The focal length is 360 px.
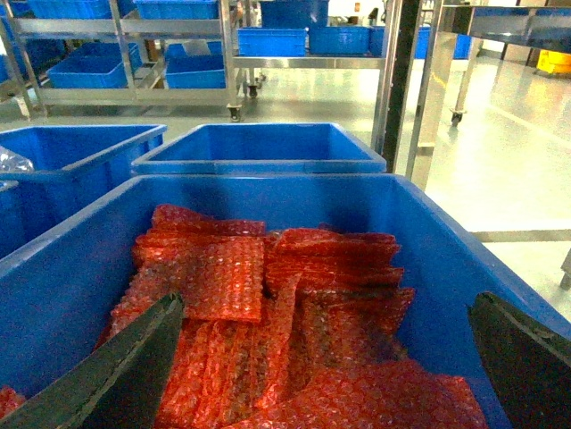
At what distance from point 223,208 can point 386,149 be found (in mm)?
423

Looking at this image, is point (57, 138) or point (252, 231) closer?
point (252, 231)

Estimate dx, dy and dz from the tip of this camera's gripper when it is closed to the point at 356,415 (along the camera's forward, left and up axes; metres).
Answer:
(0.102, -0.028, -0.088)

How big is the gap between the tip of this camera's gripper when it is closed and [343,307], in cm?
26.9

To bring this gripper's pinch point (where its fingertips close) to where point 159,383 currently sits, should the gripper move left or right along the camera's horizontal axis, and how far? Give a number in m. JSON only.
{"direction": "left", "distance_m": 0.041}

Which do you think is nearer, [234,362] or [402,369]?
[402,369]

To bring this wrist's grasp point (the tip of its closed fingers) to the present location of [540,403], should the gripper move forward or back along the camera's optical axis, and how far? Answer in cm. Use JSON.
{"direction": "back", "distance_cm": 2.5}

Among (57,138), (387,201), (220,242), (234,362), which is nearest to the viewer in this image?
(234,362)

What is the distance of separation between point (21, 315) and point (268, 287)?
0.20 metres

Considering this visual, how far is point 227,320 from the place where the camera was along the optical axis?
12.34 inches

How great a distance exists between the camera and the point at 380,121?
0.73 m

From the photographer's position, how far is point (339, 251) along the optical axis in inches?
15.28

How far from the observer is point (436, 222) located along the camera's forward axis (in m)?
0.32

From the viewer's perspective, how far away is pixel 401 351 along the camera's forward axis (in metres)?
0.36

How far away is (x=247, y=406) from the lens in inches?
9.28

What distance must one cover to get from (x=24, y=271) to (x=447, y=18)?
2.331 ft

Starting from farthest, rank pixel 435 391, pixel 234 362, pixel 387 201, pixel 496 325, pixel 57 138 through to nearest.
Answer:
pixel 57 138
pixel 387 201
pixel 234 362
pixel 435 391
pixel 496 325

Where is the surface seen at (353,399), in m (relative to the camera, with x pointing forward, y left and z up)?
(0.214, -0.037, -0.107)

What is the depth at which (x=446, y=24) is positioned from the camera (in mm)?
626

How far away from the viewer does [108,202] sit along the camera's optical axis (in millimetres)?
361

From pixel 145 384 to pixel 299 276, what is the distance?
266 mm

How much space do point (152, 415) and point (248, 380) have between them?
0.18 metres

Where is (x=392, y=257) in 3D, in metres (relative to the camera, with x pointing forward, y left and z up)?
(0.403, -0.113, -0.041)

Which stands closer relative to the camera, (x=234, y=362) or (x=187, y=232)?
(x=234, y=362)

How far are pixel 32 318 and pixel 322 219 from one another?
0.33 m

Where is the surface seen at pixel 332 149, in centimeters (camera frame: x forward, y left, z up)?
(85.8, -9.6, 17.3)

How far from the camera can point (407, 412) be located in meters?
0.20
